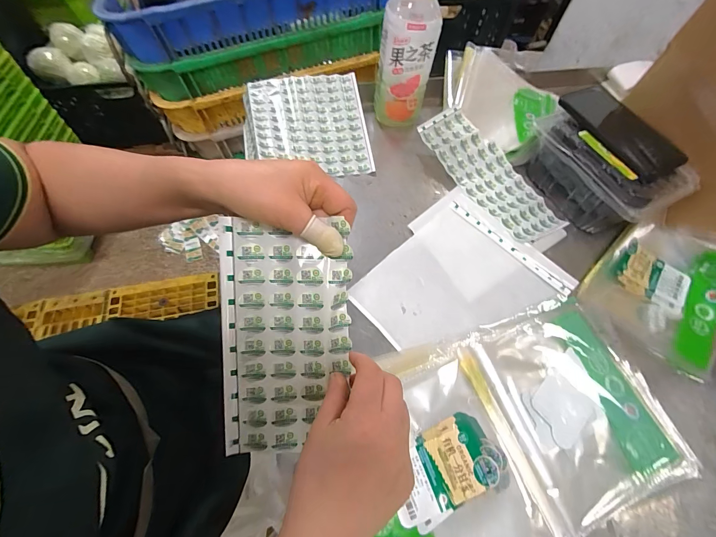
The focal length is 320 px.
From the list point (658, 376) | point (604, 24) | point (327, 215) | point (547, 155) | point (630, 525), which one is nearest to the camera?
point (327, 215)

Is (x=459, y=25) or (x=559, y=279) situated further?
(x=459, y=25)

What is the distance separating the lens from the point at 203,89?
67.0 centimetres

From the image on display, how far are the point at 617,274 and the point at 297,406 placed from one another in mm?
491

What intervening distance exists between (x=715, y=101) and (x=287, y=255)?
2.466ft

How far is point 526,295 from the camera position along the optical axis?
0.444 m

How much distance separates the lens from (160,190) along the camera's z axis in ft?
0.879

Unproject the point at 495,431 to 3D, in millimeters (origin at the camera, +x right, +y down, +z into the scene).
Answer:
(150, 178, 351)

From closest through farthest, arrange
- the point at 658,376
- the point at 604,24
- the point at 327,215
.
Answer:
the point at 327,215, the point at 658,376, the point at 604,24

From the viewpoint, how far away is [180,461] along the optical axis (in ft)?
1.391

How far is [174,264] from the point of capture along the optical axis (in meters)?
1.351

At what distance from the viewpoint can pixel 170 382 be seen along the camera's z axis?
46.9 centimetres

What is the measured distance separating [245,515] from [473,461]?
54.4 centimetres

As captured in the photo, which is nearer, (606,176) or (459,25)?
(606,176)

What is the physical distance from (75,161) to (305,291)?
0.751ft

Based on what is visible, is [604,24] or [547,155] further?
[604,24]

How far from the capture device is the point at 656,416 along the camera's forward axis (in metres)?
0.374

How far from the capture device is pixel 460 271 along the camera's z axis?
1.494ft

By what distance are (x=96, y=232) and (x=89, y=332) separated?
0.183m

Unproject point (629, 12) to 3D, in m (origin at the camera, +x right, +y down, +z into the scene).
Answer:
(0.902, -0.852, 1.069)

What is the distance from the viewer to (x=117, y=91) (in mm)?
1266

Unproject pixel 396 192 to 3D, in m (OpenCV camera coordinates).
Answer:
(0.063, -0.125, 0.524)

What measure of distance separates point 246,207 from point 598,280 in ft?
1.606
